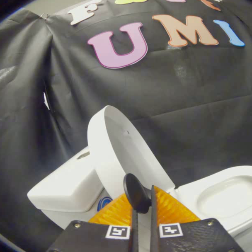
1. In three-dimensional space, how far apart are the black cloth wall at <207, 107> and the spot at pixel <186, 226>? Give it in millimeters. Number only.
732
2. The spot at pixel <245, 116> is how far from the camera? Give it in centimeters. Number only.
59
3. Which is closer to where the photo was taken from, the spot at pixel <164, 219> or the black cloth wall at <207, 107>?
spot at pixel <164, 219>
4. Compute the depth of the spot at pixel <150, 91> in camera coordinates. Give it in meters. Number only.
0.67
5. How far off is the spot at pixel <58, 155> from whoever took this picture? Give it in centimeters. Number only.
67
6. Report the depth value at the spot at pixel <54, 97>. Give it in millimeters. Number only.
684
